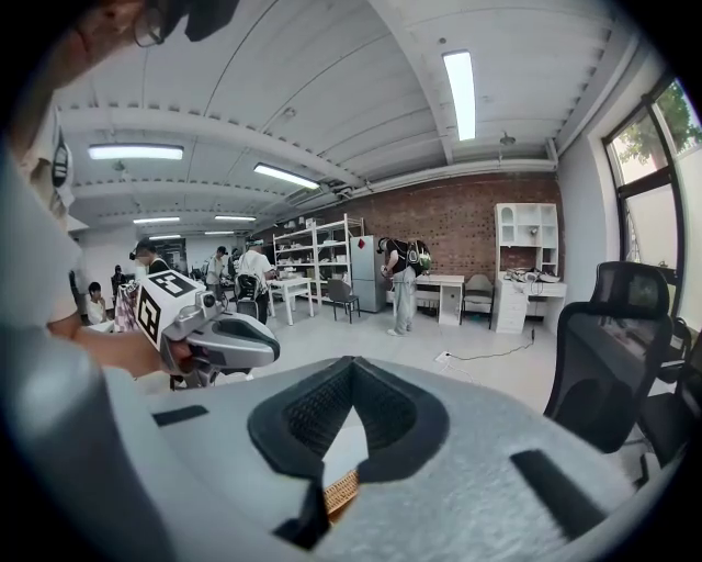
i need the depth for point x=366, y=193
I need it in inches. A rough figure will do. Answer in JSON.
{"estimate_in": 135}
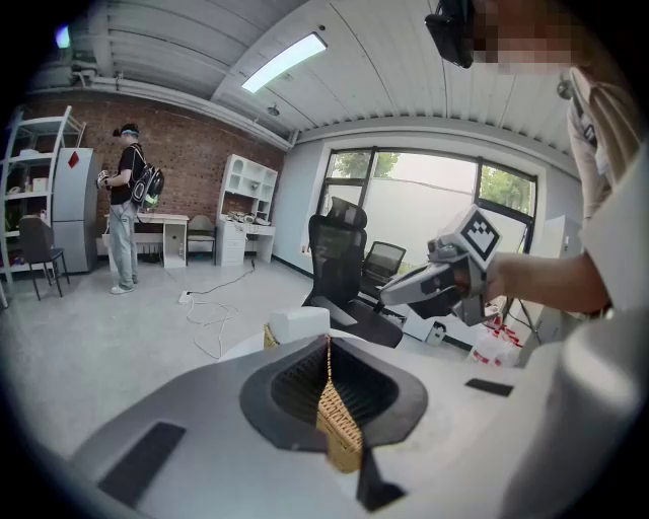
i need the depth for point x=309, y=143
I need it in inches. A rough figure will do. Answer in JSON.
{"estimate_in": 111}
